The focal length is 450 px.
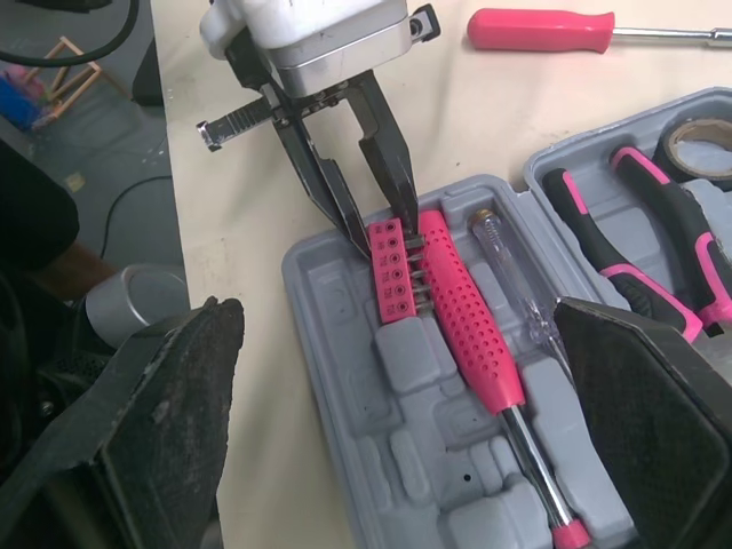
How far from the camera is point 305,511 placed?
0.599ft

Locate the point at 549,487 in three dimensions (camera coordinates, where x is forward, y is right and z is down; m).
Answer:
(0.162, 0.066, 0.078)

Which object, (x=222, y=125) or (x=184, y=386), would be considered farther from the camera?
(x=222, y=125)

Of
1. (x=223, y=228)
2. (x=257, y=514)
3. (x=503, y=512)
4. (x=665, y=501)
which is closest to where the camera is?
(x=665, y=501)

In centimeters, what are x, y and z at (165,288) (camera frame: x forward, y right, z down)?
(40.4, -18.2, 1.3)

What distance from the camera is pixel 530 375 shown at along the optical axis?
18.1cm

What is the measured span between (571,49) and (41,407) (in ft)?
1.371

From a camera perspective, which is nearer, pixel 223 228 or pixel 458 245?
pixel 458 245

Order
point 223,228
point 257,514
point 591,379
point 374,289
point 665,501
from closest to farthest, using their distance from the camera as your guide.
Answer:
point 665,501 → point 591,379 → point 257,514 → point 374,289 → point 223,228

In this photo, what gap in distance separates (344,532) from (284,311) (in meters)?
0.102

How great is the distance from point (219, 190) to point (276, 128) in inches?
3.88

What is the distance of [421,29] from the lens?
0.176 meters

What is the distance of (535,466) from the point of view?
16.6 cm

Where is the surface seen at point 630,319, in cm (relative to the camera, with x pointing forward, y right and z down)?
(7.6, 4.4, 0.8)

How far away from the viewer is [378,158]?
19.6 cm

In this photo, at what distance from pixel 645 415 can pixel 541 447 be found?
0.382ft

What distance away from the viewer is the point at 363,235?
0.693 feet

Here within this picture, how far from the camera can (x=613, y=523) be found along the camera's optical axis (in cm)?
15.7

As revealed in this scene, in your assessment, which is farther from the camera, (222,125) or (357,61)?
(222,125)

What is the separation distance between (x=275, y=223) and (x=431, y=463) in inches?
5.97

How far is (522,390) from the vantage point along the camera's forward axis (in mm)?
180

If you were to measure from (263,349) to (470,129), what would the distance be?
0.171 m

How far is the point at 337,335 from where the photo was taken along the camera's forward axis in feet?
0.682
